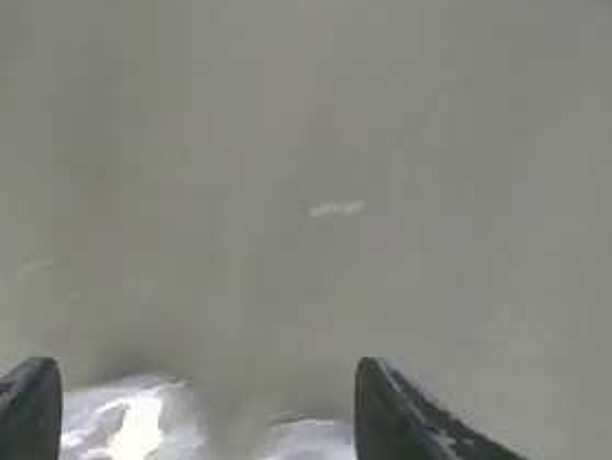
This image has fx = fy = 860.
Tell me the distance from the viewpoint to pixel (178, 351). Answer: Roughly 43.5 centimetres from the viewpoint.
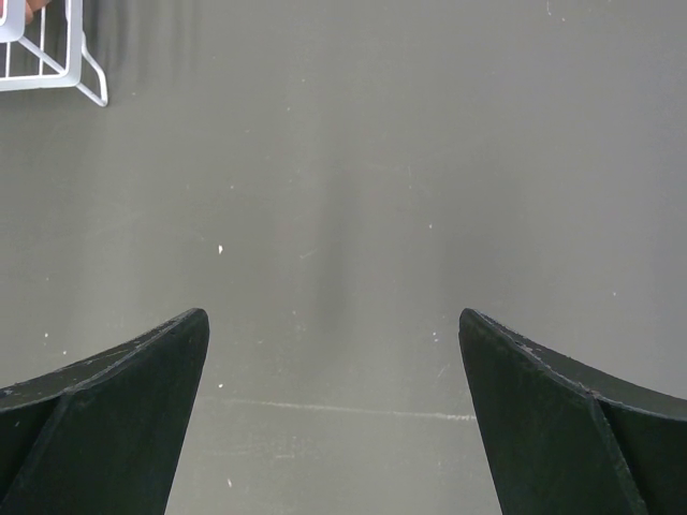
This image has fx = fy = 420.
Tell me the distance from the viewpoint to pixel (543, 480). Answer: Roughly 8.9 centimetres from the viewpoint.
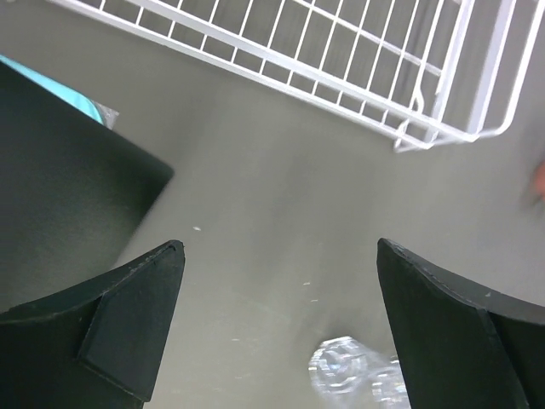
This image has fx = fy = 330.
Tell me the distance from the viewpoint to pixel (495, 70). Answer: Roughly 28.9 centimetres from the viewpoint.
